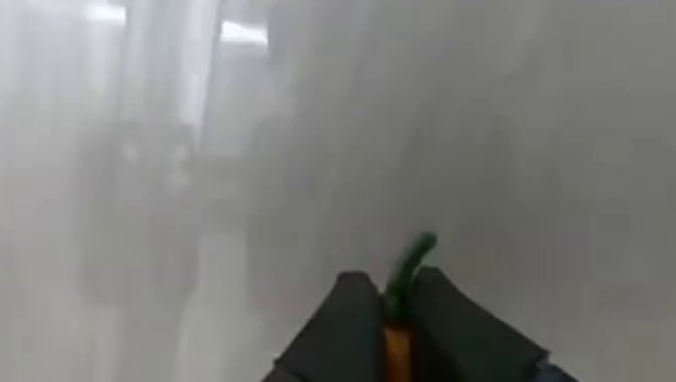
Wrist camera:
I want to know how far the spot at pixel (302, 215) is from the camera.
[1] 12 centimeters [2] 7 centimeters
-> [1] 12 centimeters
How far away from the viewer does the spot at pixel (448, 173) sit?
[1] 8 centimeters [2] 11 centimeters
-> [2] 11 centimeters
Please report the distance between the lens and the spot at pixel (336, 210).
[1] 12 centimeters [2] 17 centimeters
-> [1] 12 centimeters
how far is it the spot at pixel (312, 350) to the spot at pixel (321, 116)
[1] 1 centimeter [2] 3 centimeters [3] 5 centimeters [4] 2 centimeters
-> [3] 5 centimeters
